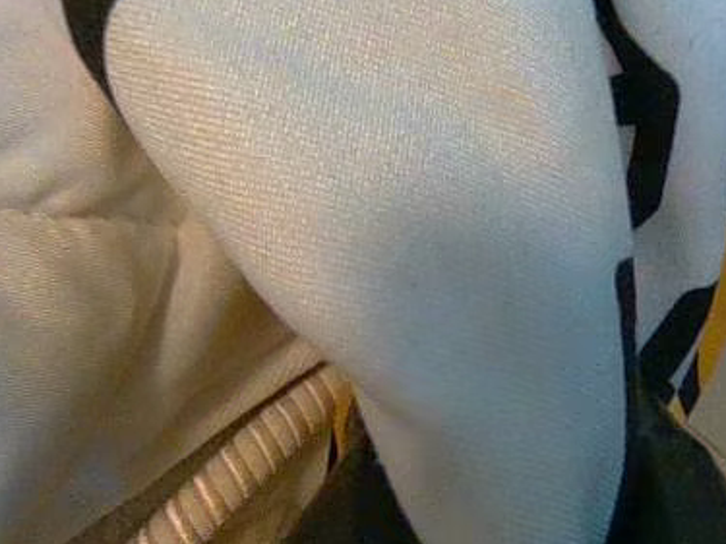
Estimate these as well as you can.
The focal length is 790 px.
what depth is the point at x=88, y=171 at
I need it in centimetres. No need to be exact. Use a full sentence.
The point at x=88, y=171 has a depth from the camera of 9 centimetres.
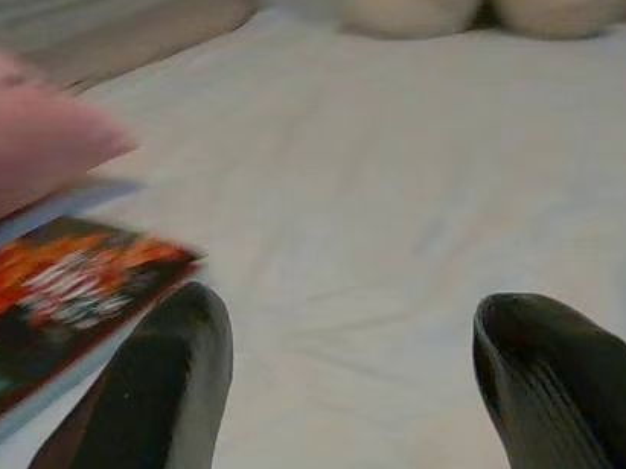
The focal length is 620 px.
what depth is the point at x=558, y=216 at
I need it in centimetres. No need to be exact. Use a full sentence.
The point at x=558, y=216 has a depth from the camera of 47 centimetres.
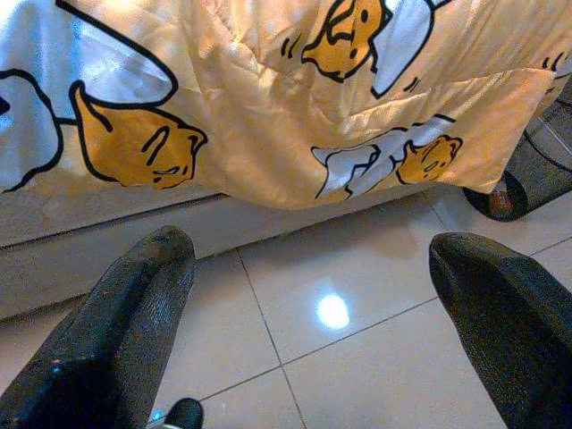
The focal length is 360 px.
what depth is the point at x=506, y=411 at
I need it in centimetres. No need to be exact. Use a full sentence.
The point at x=506, y=411 has a depth from the camera of 7 centimetres.
